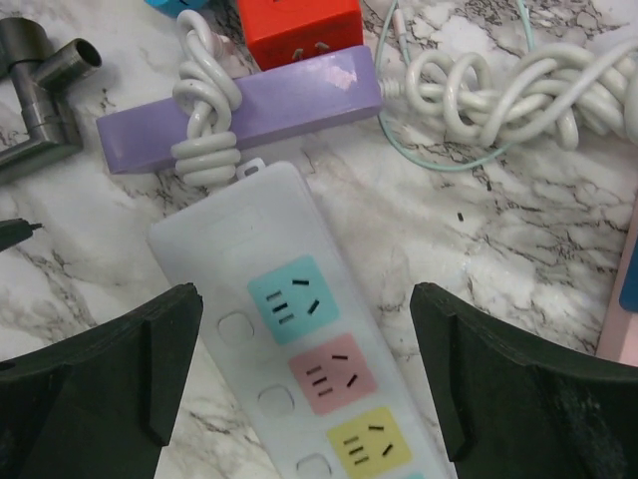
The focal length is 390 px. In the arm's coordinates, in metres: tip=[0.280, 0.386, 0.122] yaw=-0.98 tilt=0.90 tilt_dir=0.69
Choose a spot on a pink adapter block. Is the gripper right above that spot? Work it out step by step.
Pink adapter block: at (333, 374)
Going straight down, the gripper lands at: (317, 285)
Error right in the picture ~ 0.006 m
Error up in the picture ~ -0.044 m
Picture right, in the arm's axes = (cos(yaw), sin(yaw)) = (cos(-0.98), sin(-0.98)) = (0.557, -0.830)
Picture up, in the arm's axes = (-sin(yaw), cos(yaw)) = (0.830, 0.557)
Move = error right * picture right + error up * picture up = 0.006 * (0.557, -0.830) + (-0.044) * (0.830, 0.557) = (-0.033, -0.029) m
New position = tip + move = (0.280, 0.386) + (-0.033, -0.029) = (0.247, 0.357) m
Length of the move = sqrt((-0.033)**2 + (-0.029)**2) = 0.044 m
Lined up (within 0.02 m)? 0.044 >= 0.02, so no
